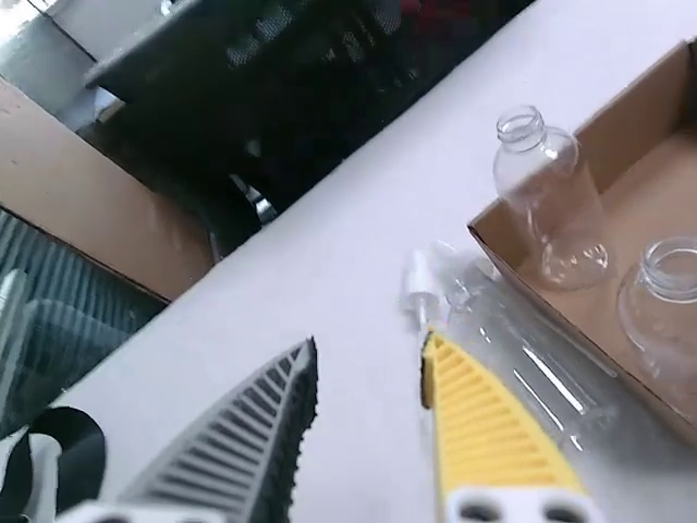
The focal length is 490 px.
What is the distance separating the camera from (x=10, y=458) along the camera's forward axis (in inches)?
20.01

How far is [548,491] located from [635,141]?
28.7cm

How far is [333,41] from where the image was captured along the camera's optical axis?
1.864 feet

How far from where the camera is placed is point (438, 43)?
0.628 meters

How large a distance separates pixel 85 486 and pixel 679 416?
1.501ft

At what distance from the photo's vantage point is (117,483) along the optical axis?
0.421 metres

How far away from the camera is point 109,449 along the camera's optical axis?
1.489ft

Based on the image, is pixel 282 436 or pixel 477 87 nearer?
pixel 282 436

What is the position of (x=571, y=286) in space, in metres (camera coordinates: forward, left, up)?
(0.287, -0.129, -0.014)

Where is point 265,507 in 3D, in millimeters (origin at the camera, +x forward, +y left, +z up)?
(84, 14, -42)

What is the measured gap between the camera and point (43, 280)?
104.1 cm

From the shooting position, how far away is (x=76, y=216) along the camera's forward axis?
1194 millimetres

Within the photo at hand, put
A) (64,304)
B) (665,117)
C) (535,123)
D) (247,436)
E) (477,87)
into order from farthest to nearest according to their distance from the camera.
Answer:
(64,304) > (477,87) > (665,117) > (535,123) > (247,436)

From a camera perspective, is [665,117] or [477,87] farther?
[477,87]

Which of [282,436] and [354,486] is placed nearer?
[282,436]

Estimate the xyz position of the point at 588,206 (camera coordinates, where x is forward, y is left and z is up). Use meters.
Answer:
(0.258, -0.125, 0.029)

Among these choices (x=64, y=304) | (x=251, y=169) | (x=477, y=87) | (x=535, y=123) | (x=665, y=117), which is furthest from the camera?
(x=64, y=304)

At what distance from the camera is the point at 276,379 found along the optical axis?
0.371 feet

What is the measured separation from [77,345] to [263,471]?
1.102 metres

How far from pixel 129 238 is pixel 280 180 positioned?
766 millimetres

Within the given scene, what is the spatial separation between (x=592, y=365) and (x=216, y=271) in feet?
1.257

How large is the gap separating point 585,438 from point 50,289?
1099 millimetres

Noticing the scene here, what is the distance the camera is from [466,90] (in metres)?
0.476
